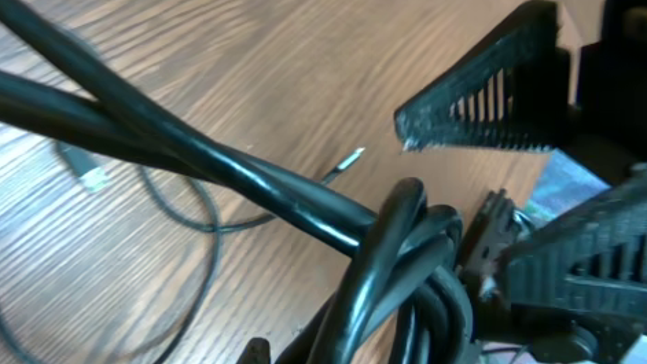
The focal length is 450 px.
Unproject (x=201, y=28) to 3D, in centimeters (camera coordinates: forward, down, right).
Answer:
(34.8, -12.0, -9.6)

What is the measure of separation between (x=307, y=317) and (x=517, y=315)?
161mm

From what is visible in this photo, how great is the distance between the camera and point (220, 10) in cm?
36.1

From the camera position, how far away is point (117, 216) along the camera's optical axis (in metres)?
0.284

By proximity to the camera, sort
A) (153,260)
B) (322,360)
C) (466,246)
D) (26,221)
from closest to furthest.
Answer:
(322,360)
(26,221)
(153,260)
(466,246)

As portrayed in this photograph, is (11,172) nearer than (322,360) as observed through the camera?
No

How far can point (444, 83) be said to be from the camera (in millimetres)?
192

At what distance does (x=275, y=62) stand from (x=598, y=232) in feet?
1.045

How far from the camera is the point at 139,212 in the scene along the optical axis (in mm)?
293

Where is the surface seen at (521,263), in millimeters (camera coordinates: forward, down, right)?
(111, 20, 48)

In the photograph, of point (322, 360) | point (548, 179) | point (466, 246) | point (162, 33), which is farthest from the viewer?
point (548, 179)

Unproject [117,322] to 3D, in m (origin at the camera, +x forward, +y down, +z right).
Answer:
(0.272, 0.090, -0.132)

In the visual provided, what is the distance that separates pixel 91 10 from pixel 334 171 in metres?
0.223

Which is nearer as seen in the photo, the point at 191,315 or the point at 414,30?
the point at 191,315

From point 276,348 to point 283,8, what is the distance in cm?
28.8

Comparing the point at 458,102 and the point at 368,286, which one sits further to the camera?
the point at 458,102

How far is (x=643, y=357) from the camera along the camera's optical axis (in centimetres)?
29.9

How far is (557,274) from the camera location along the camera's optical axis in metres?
0.112

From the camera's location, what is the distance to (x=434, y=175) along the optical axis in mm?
483

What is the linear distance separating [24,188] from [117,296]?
3.40 inches

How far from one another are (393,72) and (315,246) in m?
0.209

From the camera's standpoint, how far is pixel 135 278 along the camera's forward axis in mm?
284

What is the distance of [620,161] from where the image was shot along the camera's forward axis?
0.184m
